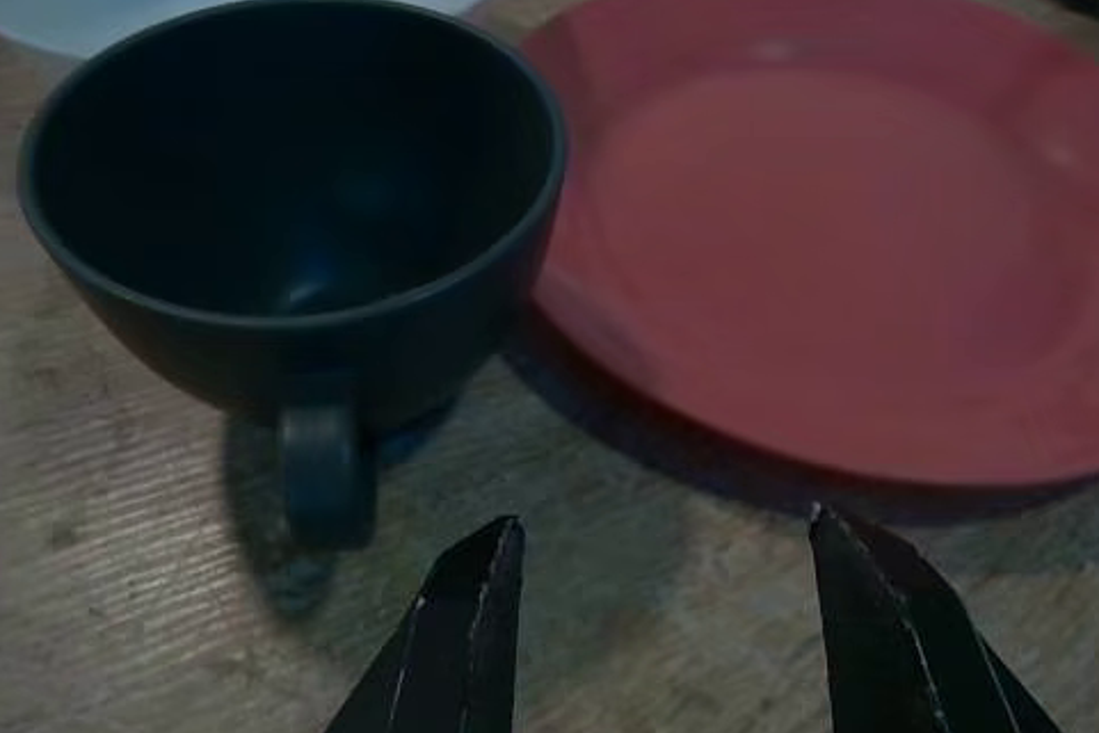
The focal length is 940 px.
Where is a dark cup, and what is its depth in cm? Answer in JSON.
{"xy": [295, 192], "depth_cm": 21.0}
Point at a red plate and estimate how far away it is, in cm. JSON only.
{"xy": [880, 234], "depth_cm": 26.0}
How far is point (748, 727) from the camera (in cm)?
17.1
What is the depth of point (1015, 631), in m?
0.188
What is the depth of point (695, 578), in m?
0.190
